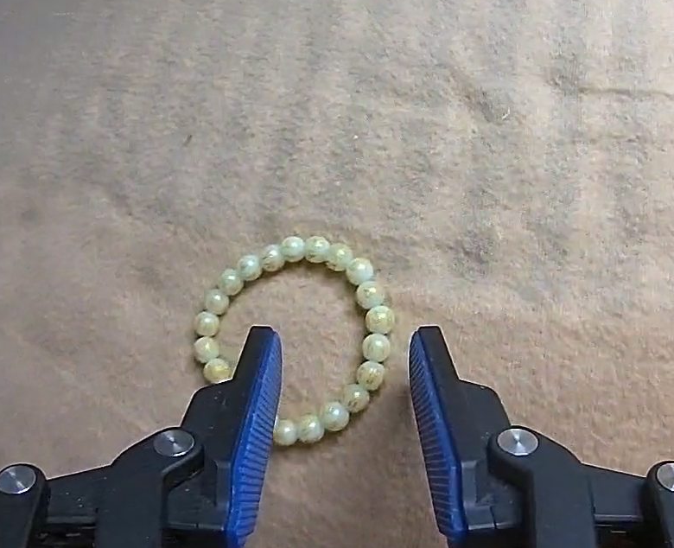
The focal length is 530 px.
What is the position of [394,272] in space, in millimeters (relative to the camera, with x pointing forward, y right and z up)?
(147, 16, 0)

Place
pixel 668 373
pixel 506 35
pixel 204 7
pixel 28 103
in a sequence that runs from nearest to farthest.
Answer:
pixel 668 373 < pixel 506 35 < pixel 204 7 < pixel 28 103

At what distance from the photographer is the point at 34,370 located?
183 mm

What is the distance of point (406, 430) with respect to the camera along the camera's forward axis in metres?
0.14

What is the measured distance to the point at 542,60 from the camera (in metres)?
0.14

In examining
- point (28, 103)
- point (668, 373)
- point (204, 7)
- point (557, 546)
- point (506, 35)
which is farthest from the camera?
point (28, 103)

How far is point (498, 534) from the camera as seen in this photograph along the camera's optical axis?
0.220 ft

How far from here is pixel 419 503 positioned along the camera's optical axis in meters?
0.13

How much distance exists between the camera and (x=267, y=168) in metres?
0.17

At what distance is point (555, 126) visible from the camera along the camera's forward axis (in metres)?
0.14

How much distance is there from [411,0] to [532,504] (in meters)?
0.16

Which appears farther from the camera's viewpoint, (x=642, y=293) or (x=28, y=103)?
(x=28, y=103)

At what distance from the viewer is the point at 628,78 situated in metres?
0.14

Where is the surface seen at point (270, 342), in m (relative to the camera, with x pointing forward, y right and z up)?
(0.116, -0.015, -0.015)

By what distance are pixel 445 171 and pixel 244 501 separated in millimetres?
107

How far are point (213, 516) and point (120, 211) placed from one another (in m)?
0.14

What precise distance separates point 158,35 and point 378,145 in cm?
11.3

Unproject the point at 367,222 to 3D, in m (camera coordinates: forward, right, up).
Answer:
(0.153, 0.009, 0.015)

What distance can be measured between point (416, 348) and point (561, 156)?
0.07m

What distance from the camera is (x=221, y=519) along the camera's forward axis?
0.224 ft

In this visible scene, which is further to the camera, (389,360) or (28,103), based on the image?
(28,103)

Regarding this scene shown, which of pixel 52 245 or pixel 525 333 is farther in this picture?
pixel 52 245

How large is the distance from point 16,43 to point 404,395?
0.27 meters
